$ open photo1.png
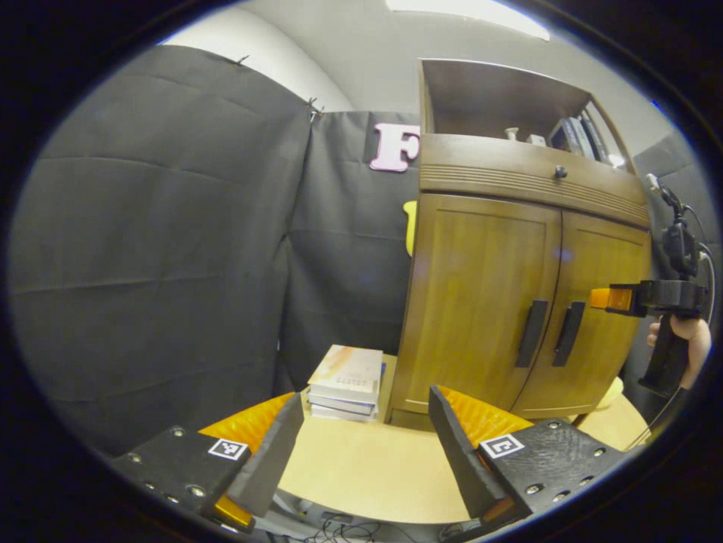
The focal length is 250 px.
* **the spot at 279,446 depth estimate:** 0.090 m
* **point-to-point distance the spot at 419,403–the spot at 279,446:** 0.508 m
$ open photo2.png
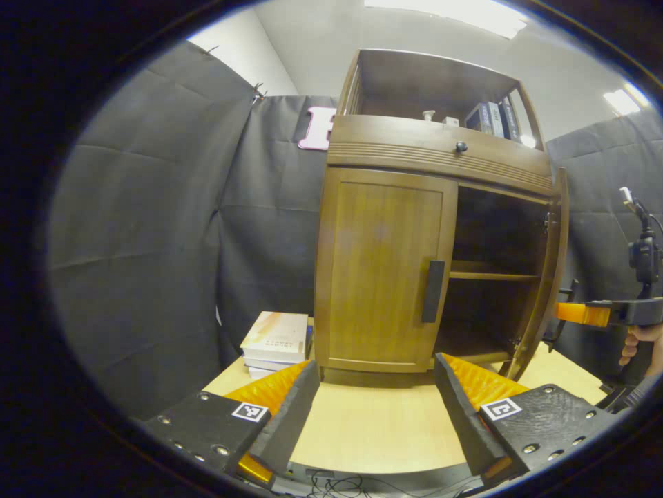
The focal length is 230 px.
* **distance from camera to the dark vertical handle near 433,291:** 0.423 m
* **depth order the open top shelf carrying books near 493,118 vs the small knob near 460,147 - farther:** The open top shelf carrying books
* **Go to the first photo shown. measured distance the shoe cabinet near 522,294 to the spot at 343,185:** 0.944 m
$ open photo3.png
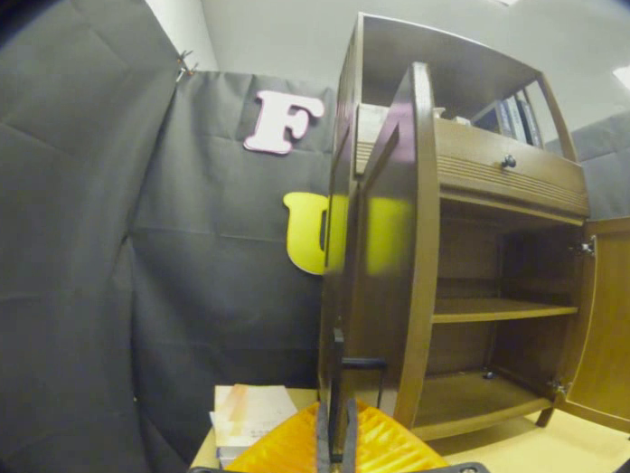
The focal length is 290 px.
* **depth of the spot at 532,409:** 0.434 m
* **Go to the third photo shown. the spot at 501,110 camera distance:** 0.668 m
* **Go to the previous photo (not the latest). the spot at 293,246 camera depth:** 1.038 m
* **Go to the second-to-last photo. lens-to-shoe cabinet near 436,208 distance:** 0.436 m
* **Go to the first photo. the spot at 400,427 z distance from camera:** 0.546 m
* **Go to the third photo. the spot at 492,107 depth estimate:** 0.697 m
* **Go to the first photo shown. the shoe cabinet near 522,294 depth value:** 0.393 m
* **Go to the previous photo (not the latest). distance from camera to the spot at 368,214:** 0.462 m
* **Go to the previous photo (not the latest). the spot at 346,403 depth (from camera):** 0.482 m
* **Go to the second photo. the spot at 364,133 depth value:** 0.453 m
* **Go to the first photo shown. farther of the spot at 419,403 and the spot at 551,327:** The spot at 419,403
